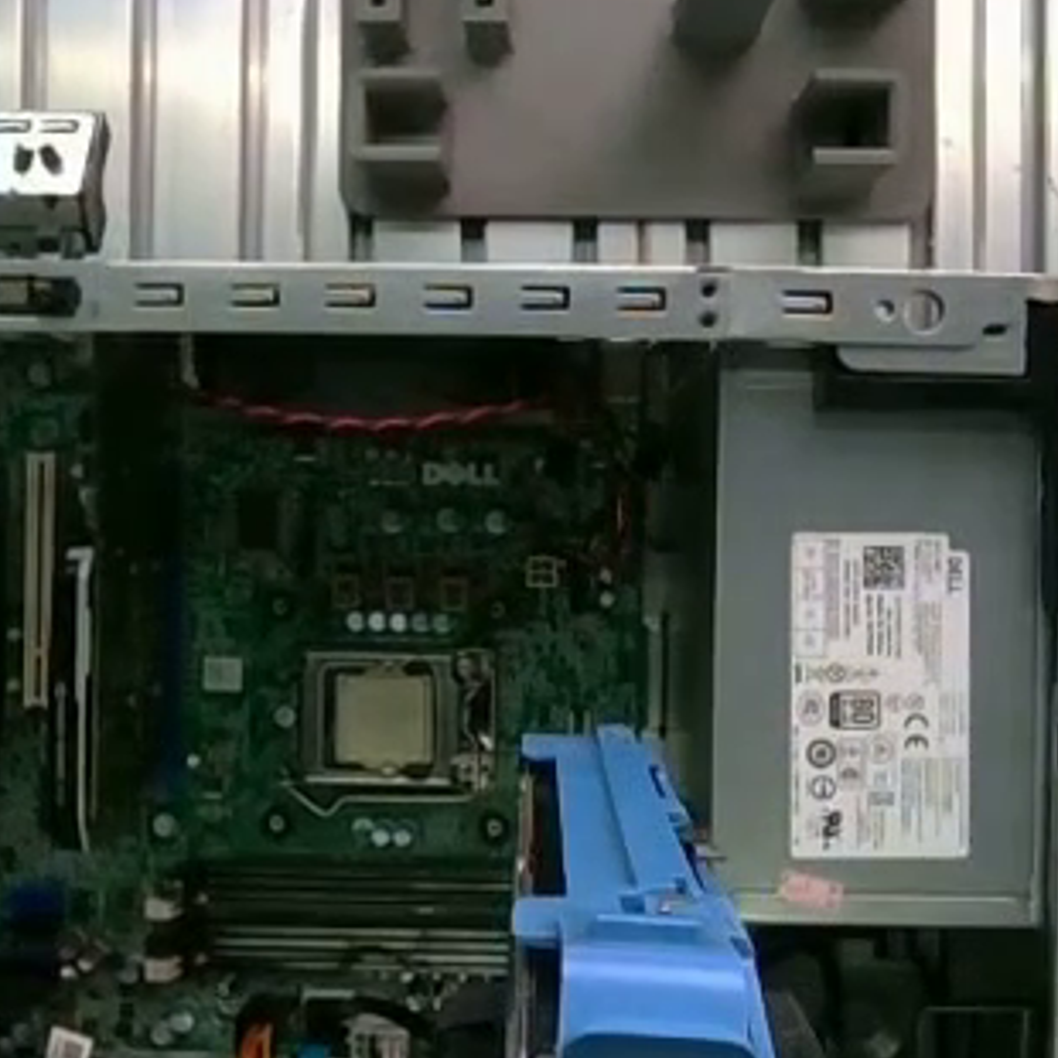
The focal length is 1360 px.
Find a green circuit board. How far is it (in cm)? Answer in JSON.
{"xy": [257, 646], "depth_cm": 46.2}
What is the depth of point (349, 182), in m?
0.471
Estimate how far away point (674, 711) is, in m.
0.461
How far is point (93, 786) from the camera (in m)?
0.392
